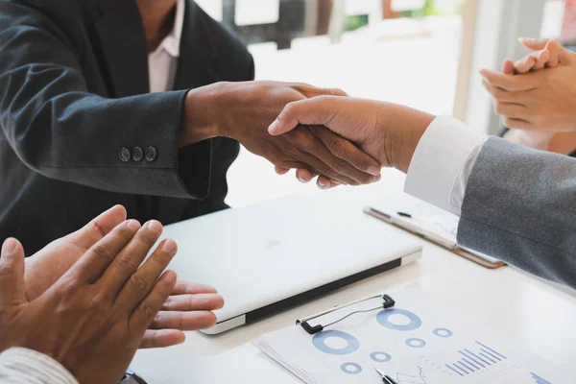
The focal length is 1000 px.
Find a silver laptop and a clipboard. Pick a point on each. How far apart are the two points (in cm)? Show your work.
Silver laptop: at (284, 253), depth ≈ 113.2 cm
Clipboard: at (436, 239), depth ≈ 122.0 cm
Gap in the image plane ≈ 18.5 cm
Depth gap = 122.0 - 113.2 = 8.8 cm
Straight-line distance = √(gap in the image plane² + depth gap²) = √(18.5² + 8.8²) = 20.5 cm
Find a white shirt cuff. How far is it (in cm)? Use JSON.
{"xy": [444, 163], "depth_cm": 101.0}
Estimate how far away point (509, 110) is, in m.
1.372
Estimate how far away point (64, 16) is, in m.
1.258
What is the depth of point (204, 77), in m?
1.386
